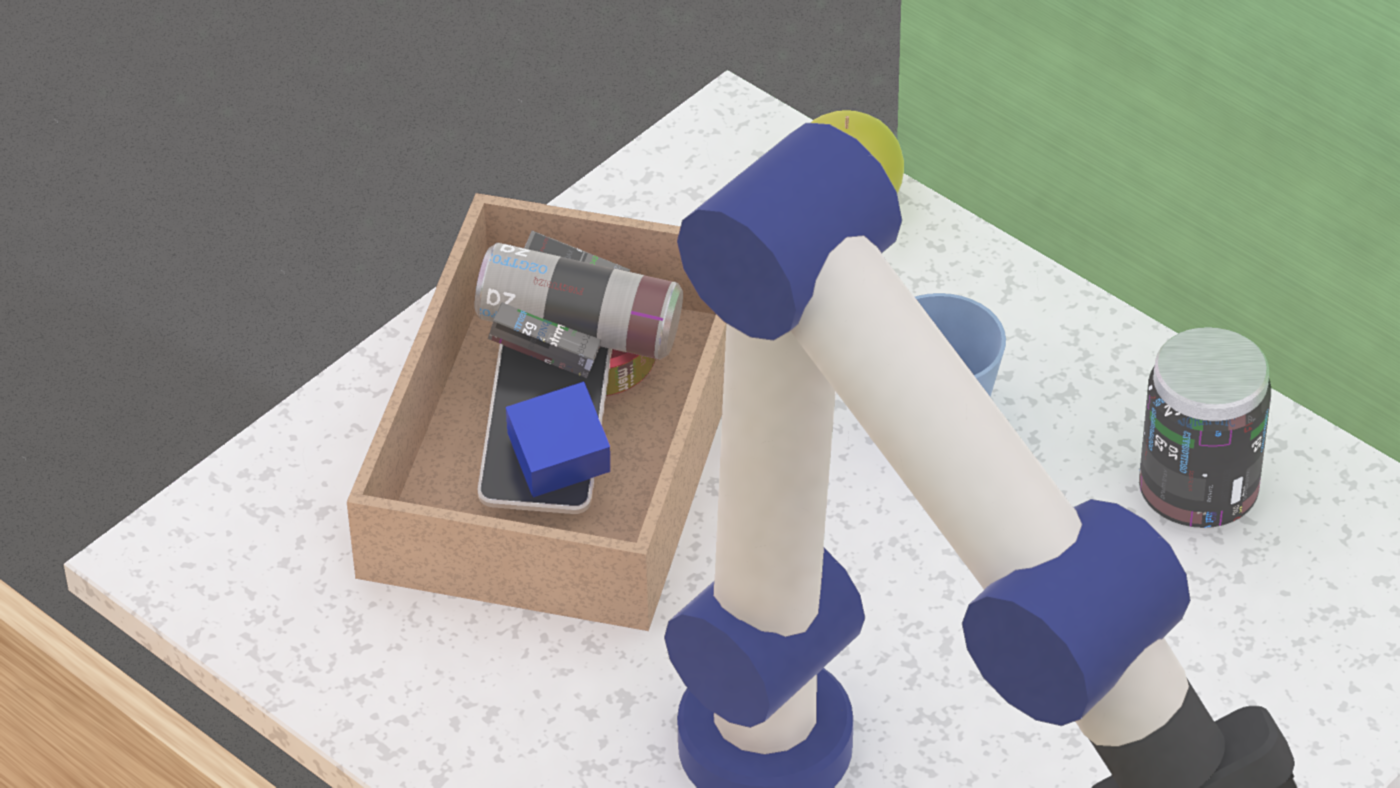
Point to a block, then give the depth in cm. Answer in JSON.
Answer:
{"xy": [558, 439], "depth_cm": 260.8}

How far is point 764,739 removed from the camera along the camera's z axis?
2455mm

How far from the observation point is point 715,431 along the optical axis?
2.704m

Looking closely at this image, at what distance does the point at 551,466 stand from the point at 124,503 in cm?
141.2

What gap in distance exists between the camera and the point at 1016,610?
2.080m

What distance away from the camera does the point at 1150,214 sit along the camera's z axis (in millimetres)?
3071

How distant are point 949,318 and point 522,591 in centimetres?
35.4

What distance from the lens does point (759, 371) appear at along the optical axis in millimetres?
2214

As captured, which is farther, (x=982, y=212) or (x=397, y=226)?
(x=397, y=226)

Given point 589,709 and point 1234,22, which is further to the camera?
point 1234,22

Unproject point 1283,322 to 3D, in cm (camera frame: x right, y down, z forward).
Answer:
(44.6, -5.5, 303.3)

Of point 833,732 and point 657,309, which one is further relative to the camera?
point 657,309

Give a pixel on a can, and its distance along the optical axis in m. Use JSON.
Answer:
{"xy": [582, 298], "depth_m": 2.660}

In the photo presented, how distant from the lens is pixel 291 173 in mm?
4262

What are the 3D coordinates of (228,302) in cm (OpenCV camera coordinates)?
(-49.0, -9.5, 412.5)

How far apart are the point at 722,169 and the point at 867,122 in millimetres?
131

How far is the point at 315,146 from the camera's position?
4291 mm

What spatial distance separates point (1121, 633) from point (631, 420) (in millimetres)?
687

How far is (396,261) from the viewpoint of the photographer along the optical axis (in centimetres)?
416.5
